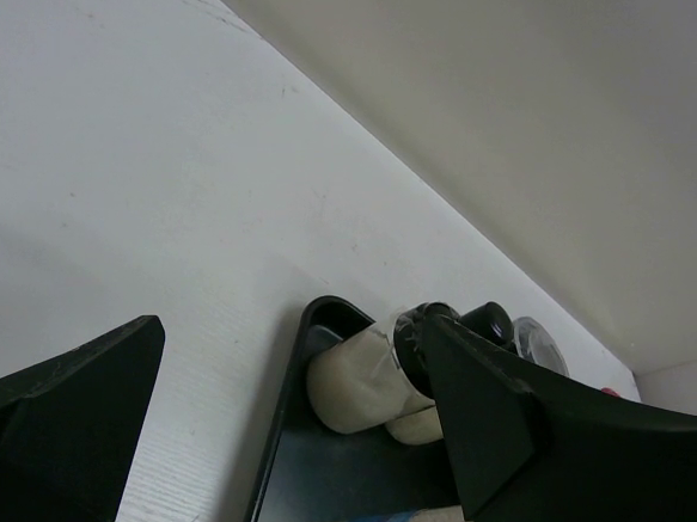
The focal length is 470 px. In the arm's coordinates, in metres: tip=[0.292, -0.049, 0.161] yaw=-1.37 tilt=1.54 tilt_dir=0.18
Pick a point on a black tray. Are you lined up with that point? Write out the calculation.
Black tray: pixel (321, 476)
Spot straight below the gripper: (115, 439)
Offset right in the image ≈ 0.138 m
Offset up in the image ≈ 0.003 m
Image right, in the arm's axes = (cos(yaw), sin(yaw)) = (cos(-1.37), sin(-1.37)) = (0.199, -0.980)
Image up, in the arm's axes = (-sin(yaw), cos(yaw)) = (0.980, 0.199)
Move = offset right · image right + offset up · image up = 0.138 · (0.199, -0.980) + 0.003 · (0.980, 0.199) = (0.030, -0.135) m
Target = tip + move = (0.292, -0.049) + (0.030, -0.135) = (0.322, -0.184) m
Length of the move = √(0.030² + (-0.135)²) = 0.138 m
Lined up (within 0.02 m)? 0.138 ≥ 0.02, so no
